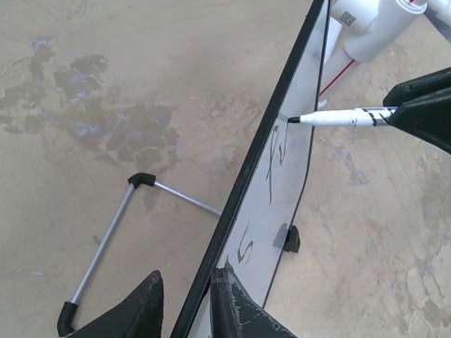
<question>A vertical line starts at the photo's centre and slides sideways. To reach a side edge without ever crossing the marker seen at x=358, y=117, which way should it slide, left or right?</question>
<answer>Left</answer>
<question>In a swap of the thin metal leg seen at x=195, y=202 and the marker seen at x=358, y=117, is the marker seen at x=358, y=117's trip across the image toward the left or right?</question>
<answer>Left</answer>
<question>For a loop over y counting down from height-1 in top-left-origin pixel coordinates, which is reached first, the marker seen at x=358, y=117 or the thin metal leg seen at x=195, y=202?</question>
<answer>The thin metal leg</answer>
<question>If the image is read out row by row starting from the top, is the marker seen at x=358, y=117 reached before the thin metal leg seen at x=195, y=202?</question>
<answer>Yes</answer>
